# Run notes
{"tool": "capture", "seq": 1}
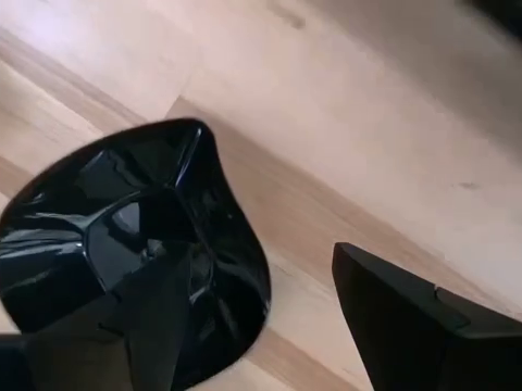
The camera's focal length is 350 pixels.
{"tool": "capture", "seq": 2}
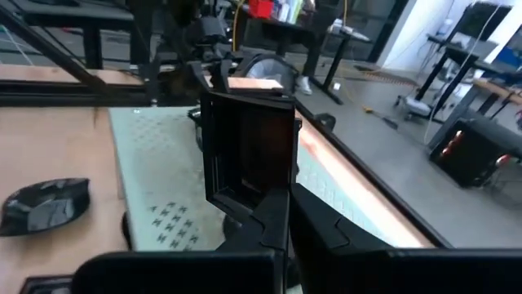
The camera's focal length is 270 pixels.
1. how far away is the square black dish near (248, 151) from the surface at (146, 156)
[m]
0.196 m
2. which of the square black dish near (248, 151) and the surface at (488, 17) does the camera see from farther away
The surface at (488, 17)
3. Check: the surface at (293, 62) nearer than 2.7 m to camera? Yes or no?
No
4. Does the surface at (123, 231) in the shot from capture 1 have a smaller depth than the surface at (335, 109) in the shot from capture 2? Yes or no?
Yes
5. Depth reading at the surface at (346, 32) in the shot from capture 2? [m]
3.045 m
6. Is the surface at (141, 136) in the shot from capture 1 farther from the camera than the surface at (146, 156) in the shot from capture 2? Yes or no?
No
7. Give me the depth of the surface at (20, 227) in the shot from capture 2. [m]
0.309 m
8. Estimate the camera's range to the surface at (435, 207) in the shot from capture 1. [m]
0.118 m
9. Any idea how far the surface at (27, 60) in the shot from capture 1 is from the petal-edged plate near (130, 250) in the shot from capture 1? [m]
0.073 m
